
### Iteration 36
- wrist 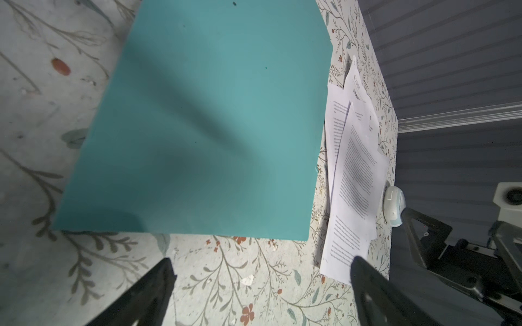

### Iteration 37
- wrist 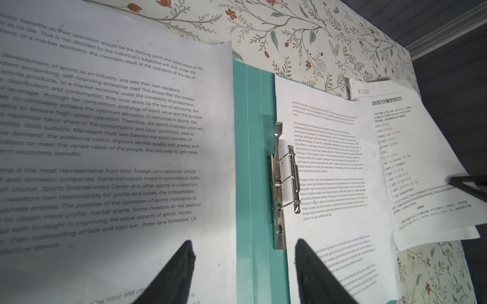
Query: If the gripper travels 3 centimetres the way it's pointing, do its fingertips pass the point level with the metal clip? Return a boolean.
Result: false
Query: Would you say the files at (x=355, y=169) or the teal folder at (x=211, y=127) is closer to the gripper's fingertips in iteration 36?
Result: the teal folder
